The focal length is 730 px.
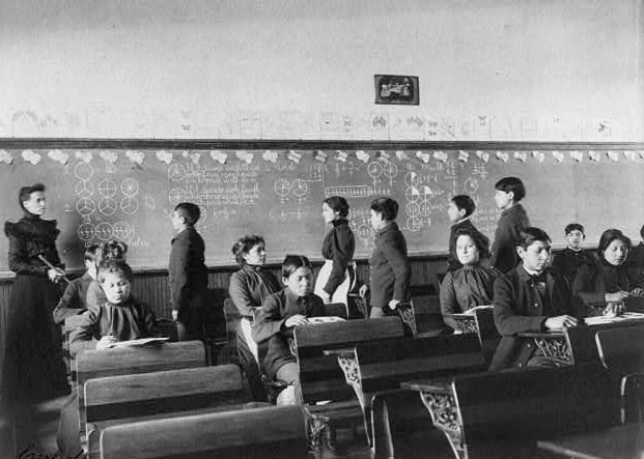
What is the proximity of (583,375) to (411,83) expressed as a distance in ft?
14.5

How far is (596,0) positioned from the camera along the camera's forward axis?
22.8 feet

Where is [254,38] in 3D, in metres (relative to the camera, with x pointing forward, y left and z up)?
(5.93, 0.54, 1.54)

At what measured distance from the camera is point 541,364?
11.1 feet

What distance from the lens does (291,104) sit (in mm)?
5992

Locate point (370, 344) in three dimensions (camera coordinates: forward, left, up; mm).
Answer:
(2742, -182, -430)

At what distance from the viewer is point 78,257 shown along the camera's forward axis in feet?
17.3

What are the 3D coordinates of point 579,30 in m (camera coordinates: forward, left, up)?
(6.91, -2.42, 1.87)

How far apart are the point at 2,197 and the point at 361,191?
275 centimetres

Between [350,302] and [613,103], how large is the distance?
3.51 metres

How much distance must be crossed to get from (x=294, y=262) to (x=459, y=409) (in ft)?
6.36

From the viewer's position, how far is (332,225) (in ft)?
18.4

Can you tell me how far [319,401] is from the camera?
327 centimetres

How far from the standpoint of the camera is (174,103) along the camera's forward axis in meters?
5.67

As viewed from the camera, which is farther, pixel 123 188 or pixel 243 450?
pixel 123 188

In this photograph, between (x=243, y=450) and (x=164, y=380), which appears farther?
(x=164, y=380)

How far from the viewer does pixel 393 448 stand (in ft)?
8.26

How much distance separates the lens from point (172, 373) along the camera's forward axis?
89.0 inches

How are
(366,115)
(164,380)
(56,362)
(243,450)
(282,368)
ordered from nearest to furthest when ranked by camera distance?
(243,450), (164,380), (282,368), (56,362), (366,115)

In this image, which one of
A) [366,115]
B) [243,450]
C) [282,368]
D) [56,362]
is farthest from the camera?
[366,115]

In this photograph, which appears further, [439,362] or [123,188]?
[123,188]

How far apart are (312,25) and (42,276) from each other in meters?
2.94

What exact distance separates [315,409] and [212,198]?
285cm
